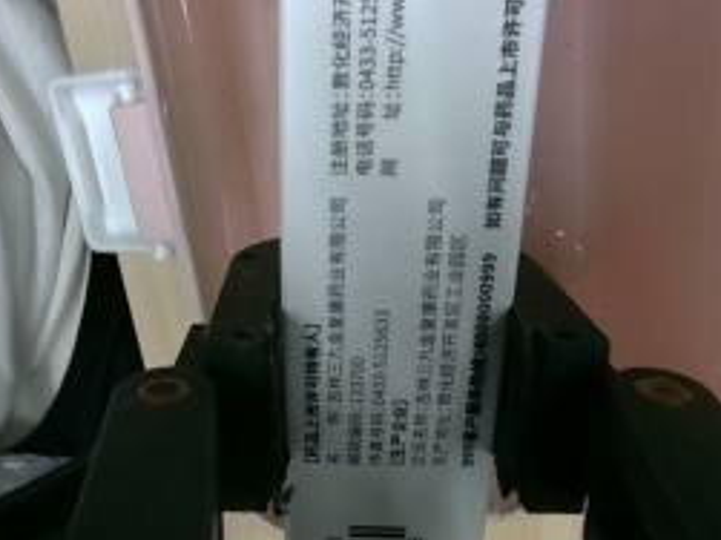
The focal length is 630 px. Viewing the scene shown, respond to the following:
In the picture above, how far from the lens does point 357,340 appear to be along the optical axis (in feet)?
0.276

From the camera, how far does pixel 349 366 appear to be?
8.5 centimetres

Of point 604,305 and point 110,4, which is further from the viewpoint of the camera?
point 604,305

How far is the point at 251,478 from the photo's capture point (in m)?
0.079

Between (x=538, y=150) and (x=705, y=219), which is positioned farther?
(x=538, y=150)

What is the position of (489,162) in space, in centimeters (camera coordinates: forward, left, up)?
(7.7, -1.6, 1.3)

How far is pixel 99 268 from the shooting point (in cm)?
33.0

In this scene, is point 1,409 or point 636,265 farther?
point 1,409

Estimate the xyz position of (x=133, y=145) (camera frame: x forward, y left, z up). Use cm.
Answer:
(13.3, 5.0, 2.7)

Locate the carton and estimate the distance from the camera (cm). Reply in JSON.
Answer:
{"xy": [406, 122], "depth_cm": 7.5}

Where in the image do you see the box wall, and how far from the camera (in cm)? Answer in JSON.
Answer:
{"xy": [679, 165], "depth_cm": 21.4}

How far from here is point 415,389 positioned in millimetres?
87

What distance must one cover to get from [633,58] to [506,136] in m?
0.198

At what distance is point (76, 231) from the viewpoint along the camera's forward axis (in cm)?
30.6

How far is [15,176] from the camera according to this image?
28.1 centimetres

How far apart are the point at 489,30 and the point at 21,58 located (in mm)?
261

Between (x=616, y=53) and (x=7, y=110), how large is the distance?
10.33 inches

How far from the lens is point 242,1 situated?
0.239 metres

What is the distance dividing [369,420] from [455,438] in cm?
1.2
